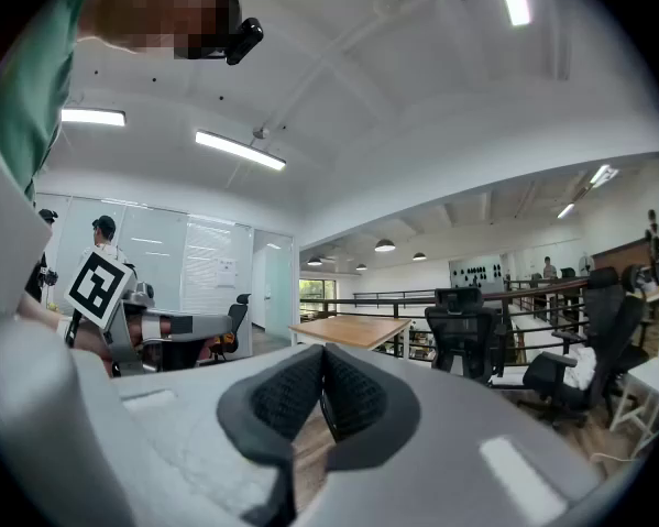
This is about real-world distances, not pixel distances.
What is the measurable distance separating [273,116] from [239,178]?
4.582ft

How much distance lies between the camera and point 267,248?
4145mm

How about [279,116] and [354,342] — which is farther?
[279,116]

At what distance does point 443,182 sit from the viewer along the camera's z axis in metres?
1.74

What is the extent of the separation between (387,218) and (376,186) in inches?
23.08

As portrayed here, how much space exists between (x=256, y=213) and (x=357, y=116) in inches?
102.20

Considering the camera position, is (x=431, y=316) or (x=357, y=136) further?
(x=357, y=136)

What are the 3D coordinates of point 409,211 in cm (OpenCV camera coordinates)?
(114.1, -73.1, 217.7)

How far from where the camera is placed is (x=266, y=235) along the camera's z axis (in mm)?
3388

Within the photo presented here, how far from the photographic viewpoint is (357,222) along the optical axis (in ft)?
8.95

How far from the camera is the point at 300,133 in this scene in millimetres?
2443

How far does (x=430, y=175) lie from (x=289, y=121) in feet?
7.62

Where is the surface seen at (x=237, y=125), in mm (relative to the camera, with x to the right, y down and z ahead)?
(-1474, -2219, 1997)

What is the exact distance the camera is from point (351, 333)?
4.653 ft

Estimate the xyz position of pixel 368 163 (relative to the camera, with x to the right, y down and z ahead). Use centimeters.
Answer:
(69.4, -178.6, 266.9)

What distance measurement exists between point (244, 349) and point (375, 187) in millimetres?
3591

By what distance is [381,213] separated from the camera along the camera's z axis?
7.876ft

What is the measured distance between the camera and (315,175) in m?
3.51

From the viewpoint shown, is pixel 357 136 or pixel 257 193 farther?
pixel 257 193

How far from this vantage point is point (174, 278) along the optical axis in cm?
199.5

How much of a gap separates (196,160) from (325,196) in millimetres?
2624

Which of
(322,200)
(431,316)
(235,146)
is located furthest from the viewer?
(322,200)

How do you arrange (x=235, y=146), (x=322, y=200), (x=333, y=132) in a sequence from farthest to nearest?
1. (x=322, y=200)
2. (x=333, y=132)
3. (x=235, y=146)
